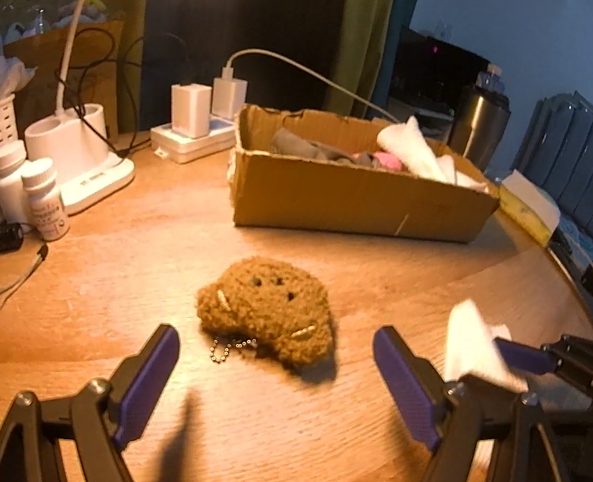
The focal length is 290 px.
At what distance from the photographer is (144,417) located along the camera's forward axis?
67 millimetres

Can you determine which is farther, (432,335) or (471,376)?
(432,335)

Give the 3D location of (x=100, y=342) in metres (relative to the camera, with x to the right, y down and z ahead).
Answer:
(-0.110, 0.056, 0.125)

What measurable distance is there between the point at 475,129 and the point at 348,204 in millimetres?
294

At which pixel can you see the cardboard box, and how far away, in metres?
(349, 200), 0.216 metres

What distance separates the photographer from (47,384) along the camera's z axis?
0.307ft

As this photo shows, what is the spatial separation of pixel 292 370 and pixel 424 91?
74.13 inches

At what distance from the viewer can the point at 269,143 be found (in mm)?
296

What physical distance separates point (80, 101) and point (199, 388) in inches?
11.79

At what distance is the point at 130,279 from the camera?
0.163m

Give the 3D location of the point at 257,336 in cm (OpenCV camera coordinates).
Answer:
(-1.9, 4.8, 13.8)

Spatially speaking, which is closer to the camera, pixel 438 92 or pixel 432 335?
pixel 432 335

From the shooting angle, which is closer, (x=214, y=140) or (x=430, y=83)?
(x=214, y=140)

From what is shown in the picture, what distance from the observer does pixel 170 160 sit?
0.962 ft

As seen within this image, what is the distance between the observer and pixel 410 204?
225mm

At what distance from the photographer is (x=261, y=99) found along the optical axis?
797 millimetres

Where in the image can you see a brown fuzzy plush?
(264, 310)

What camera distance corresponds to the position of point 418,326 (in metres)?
0.183

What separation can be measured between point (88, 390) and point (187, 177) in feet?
0.801
